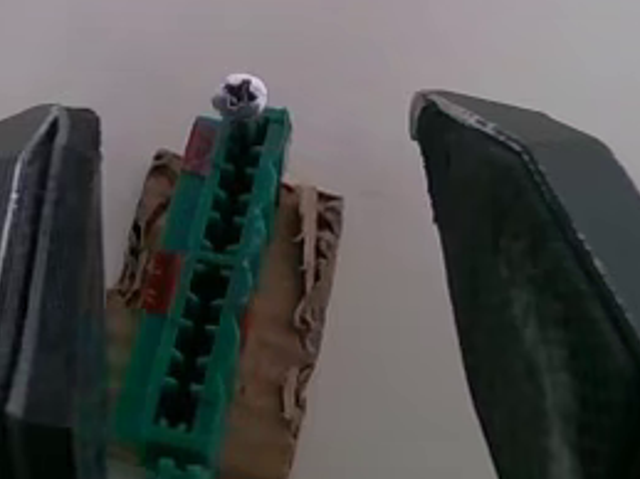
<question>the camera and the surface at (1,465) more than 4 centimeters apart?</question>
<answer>yes</answer>
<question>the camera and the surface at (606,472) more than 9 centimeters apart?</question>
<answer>no</answer>
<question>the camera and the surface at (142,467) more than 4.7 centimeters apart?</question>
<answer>yes</answer>
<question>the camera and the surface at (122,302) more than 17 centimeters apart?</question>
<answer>no</answer>
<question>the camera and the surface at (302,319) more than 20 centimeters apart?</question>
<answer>no</answer>
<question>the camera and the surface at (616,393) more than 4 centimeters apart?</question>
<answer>yes</answer>
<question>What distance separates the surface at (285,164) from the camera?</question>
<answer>13.6 centimeters</answer>
